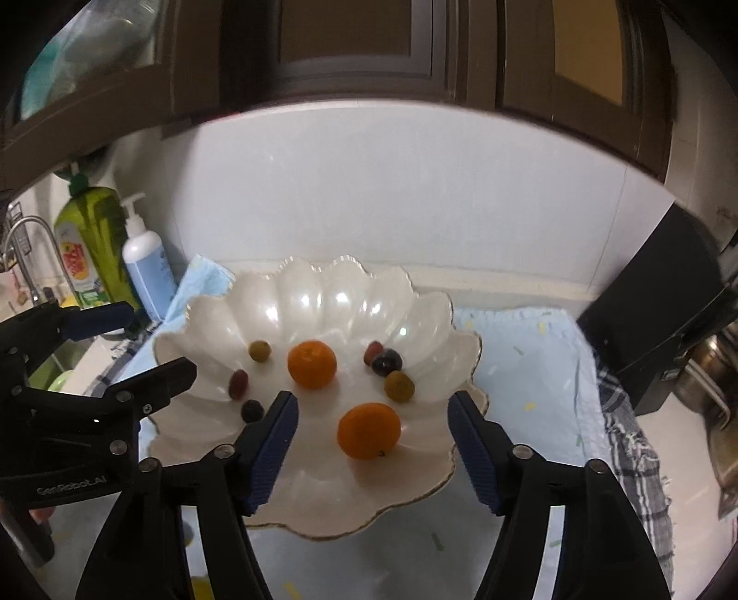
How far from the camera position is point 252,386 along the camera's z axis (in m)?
0.250

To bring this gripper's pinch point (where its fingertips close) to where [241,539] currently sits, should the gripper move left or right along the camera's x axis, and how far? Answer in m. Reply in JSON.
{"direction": "left", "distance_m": 0.030}

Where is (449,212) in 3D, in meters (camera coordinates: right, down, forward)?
(0.084, -0.115, 0.290)

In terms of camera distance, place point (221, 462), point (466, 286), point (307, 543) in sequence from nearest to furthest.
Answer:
point (221, 462)
point (307, 543)
point (466, 286)

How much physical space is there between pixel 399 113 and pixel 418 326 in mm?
213

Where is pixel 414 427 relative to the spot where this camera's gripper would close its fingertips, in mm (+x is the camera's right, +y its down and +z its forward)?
(31, 50, 82)

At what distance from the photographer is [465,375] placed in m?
0.207

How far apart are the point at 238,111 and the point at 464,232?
315 millimetres

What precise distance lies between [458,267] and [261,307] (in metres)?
0.238

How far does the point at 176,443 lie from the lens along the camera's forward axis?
6.07 inches

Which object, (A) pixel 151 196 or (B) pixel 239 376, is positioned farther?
(A) pixel 151 196

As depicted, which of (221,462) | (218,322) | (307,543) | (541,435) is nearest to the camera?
(221,462)

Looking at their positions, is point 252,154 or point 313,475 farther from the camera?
point 252,154

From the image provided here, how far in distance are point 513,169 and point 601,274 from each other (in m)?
0.218

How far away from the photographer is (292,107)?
22.3cm

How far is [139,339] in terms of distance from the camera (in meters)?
0.291

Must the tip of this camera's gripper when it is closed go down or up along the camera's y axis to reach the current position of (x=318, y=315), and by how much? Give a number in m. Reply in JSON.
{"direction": "up", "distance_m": 0.038}

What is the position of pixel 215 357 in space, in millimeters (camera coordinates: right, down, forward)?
(-161, 40, 257)

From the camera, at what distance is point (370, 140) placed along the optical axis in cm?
24.5

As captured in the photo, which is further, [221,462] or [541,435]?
[541,435]

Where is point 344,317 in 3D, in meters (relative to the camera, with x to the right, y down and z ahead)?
(-0.032, 0.000, 0.312)

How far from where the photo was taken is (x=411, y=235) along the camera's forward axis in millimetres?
311

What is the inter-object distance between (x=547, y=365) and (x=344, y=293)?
0.801 ft

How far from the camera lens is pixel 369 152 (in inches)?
9.97

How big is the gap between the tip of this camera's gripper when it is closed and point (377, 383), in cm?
13.4

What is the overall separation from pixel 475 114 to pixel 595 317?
0.956 ft

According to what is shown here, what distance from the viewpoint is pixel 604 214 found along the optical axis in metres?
0.260
